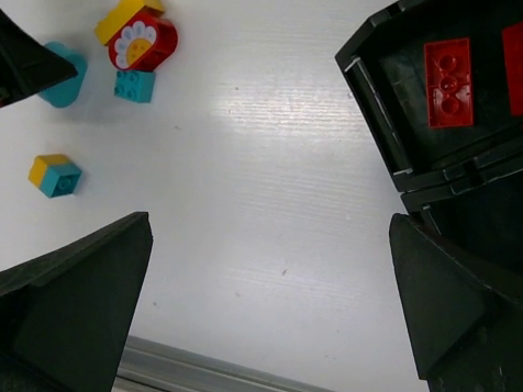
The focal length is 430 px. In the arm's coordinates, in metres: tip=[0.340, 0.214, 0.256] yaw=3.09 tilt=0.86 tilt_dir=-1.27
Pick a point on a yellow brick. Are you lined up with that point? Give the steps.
Yellow brick: at (137, 0)
Spot straight below the gripper: (385, 171)
Gap right in the picture ≈ -0.222 m
Gap up in the picture ≈ 0.157 m
Picture right, in the arm's axes = (cos(yaw), sin(yaw)) = (cos(3.09), sin(3.09)) = (-0.999, 0.052)
Picture up, in the arm's axes = (-sin(yaw), cos(yaw)) = (-0.052, -0.999)
Move = gap right · picture right + gap up · picture up = -0.222 · (-0.999, 0.052) + 0.157 · (-0.052, -0.999) = (0.214, -0.168) m
New position = tip + move = (0.340, 0.214) + (0.214, -0.168) = (0.554, 0.046) m
Length of the move = √(0.214² + (-0.168)²) = 0.272 m
Lined up (within 0.02 m)? 0.272 ≥ 0.02, so no
